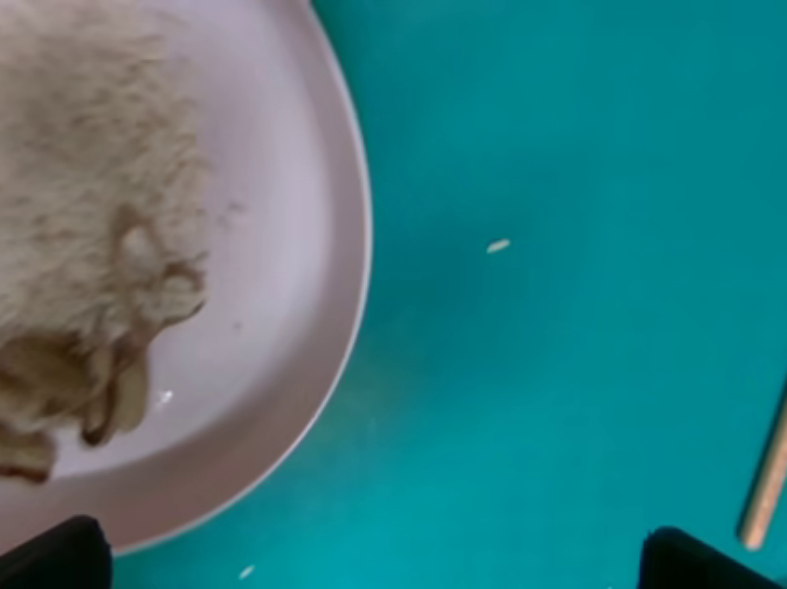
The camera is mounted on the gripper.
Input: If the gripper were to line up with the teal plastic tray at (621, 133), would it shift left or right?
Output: right
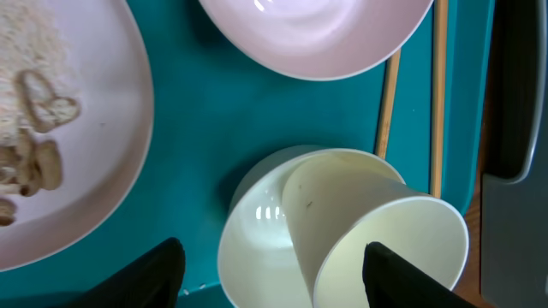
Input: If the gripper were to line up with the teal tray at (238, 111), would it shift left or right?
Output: left
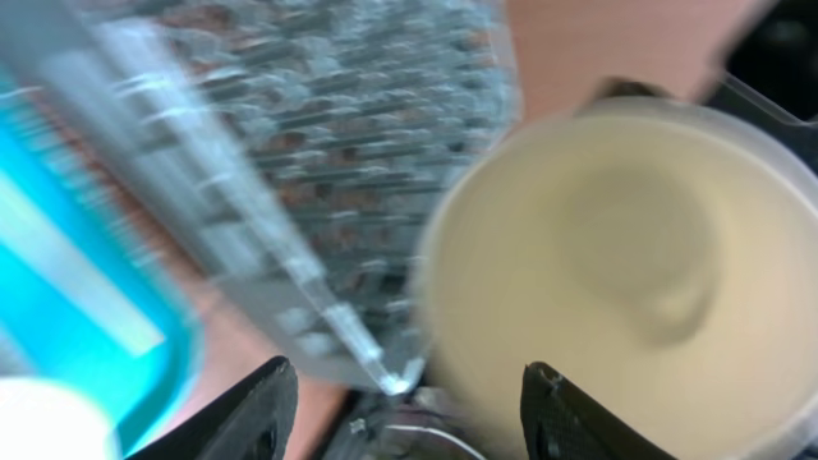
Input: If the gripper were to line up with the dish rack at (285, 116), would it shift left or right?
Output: left
